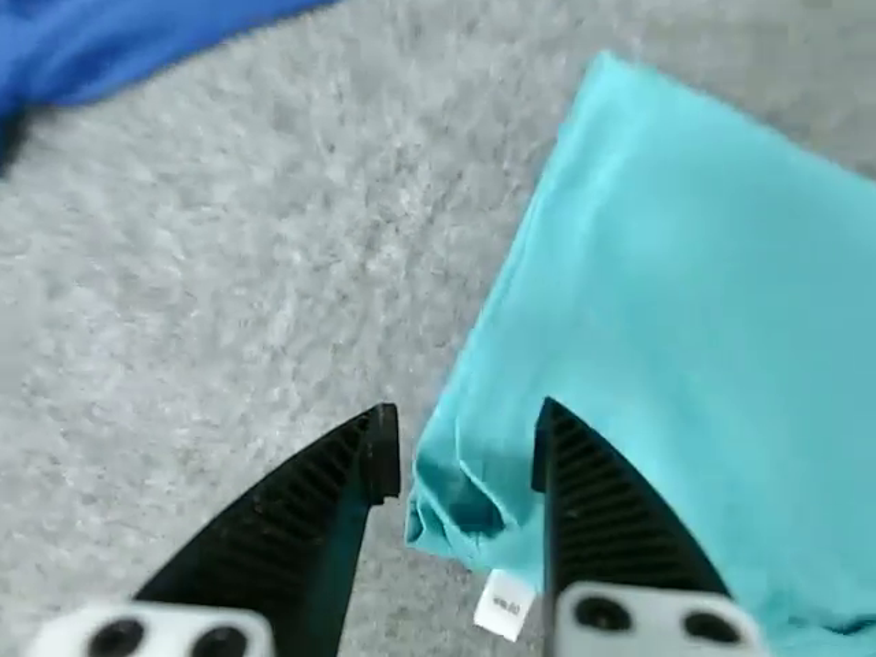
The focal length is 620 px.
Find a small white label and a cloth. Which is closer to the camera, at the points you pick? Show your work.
Small white label: at (507, 602), depth ~ 19.9 cm
Cloth: at (452, 500), depth ~ 17.5 cm
Depths: 17.5 < 19.9
Closer to the camera: cloth
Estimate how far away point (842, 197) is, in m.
0.165
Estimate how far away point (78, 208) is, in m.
0.163
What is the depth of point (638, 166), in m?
0.160
